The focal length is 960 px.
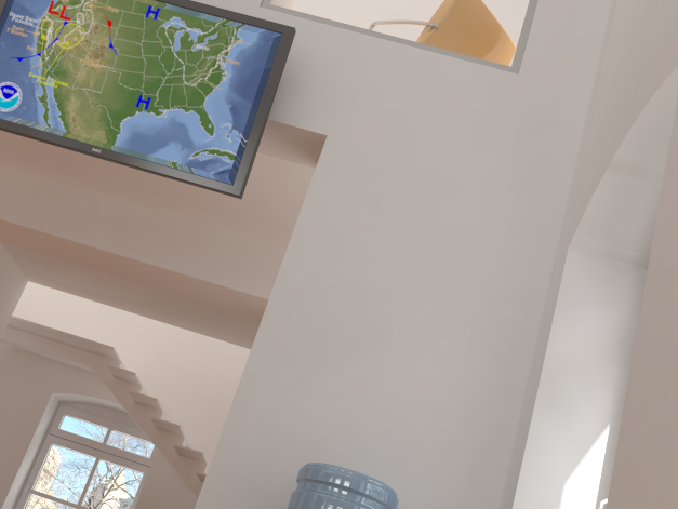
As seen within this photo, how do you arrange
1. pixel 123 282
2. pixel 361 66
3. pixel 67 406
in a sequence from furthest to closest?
1. pixel 67 406
2. pixel 123 282
3. pixel 361 66

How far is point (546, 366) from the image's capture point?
12.1ft

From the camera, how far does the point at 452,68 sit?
456 cm

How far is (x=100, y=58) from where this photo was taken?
4.32 m

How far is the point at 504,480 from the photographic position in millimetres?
3808

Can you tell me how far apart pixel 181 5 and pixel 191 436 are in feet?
22.0

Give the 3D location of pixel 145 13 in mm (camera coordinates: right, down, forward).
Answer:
(-891, -1110, 4347)

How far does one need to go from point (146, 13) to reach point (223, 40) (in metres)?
0.39

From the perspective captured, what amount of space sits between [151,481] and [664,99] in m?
8.16

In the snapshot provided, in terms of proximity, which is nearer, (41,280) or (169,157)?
(169,157)

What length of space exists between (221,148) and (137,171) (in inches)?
90.6

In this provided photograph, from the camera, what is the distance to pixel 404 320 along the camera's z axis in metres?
4.06

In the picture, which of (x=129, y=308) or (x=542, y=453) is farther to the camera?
(x=129, y=308)

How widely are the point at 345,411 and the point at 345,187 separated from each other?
1013 mm

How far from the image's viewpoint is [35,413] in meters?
10.3

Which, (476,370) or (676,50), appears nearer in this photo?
(676,50)

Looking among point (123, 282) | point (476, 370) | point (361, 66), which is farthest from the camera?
point (123, 282)

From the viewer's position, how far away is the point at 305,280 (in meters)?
4.11

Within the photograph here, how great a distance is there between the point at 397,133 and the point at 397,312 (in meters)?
0.87

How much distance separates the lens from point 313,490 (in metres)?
3.38

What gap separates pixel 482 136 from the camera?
4418 millimetres

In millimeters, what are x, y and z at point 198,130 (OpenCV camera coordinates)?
(-628, -555, 4246)

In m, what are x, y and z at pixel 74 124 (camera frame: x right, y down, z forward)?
(-1.20, -0.59, 4.28)
